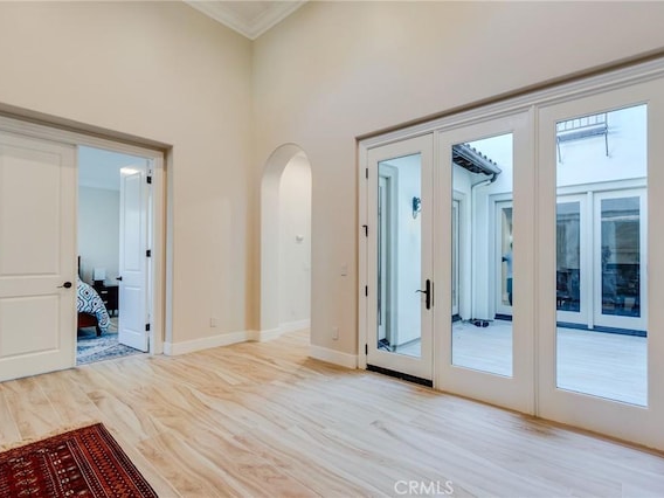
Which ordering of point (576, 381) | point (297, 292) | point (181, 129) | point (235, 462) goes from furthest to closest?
point (297, 292) → point (181, 129) → point (576, 381) → point (235, 462)

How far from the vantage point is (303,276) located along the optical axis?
21.0 feet

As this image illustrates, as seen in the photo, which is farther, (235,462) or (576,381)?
(576,381)

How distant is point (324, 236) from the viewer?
4.33 meters

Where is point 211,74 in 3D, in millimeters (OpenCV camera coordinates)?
(-1709, -2478, 4933)

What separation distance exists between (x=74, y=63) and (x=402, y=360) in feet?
15.5

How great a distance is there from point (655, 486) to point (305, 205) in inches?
220

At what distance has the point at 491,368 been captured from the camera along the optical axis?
3000mm

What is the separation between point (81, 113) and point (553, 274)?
492 centimetres

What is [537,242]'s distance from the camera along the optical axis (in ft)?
9.06

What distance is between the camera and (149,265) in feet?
15.3

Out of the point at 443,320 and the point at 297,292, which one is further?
the point at 297,292

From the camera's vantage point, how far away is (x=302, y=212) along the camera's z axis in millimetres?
6420

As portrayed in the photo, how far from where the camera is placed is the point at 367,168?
3.94m

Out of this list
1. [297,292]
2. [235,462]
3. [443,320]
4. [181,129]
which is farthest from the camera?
[297,292]

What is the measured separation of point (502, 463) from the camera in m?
2.10

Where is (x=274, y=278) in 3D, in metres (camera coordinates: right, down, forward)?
(-0.90, 0.47, 5.42)

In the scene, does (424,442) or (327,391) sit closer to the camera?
(424,442)

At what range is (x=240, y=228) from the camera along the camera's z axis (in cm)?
526

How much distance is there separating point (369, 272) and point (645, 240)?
237cm

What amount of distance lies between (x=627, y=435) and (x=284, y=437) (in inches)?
93.0

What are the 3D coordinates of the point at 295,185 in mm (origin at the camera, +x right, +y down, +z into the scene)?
(-661, -1158, 6279)

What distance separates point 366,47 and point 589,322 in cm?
349
